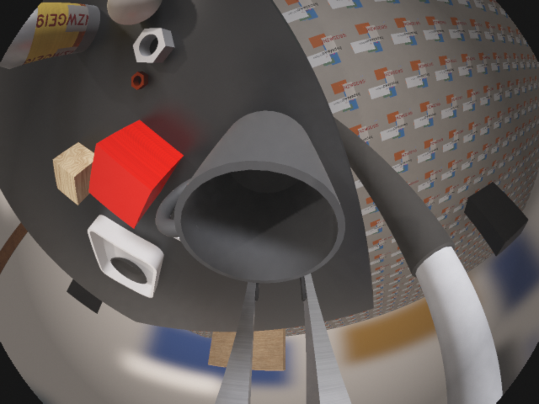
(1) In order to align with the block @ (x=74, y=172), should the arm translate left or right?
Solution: Left, that's it.
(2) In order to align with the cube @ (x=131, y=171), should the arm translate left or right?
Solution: Left, that's it.
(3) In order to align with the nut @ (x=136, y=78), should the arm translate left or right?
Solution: Left, that's it.
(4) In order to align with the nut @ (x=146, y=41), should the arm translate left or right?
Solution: Left, that's it.
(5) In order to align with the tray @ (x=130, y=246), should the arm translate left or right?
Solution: Left, that's it.
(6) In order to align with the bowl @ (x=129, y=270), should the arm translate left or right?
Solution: Left, that's it.
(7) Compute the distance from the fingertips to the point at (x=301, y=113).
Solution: Around 98 millimeters to the point at (x=301, y=113).
